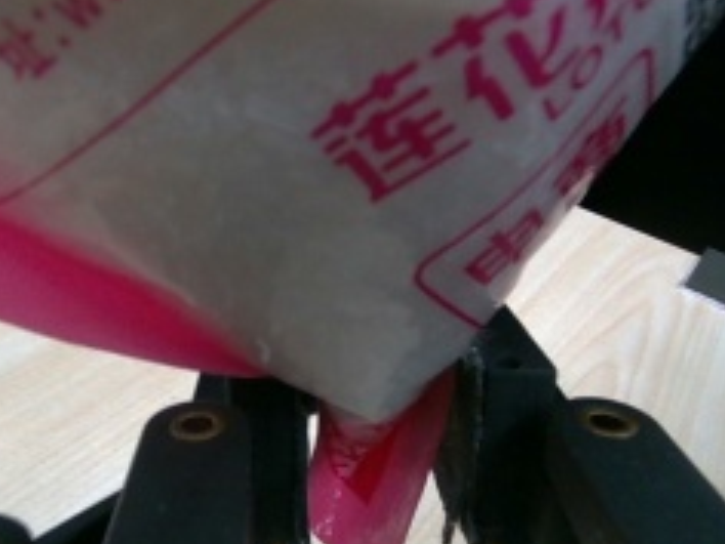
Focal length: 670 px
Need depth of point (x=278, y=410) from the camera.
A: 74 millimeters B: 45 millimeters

A

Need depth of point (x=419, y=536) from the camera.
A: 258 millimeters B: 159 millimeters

B

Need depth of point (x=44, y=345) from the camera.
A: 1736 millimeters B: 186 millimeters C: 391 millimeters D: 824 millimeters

B

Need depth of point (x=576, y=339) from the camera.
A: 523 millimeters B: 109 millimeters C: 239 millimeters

C

